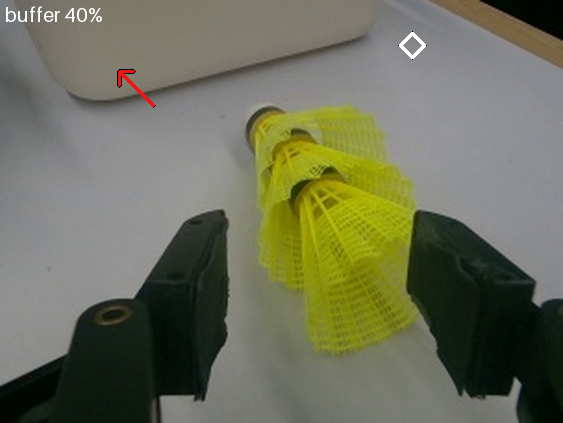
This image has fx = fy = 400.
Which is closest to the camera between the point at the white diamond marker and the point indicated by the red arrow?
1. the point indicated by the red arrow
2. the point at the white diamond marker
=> 1
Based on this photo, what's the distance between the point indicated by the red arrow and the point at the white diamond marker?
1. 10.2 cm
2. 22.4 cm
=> 2
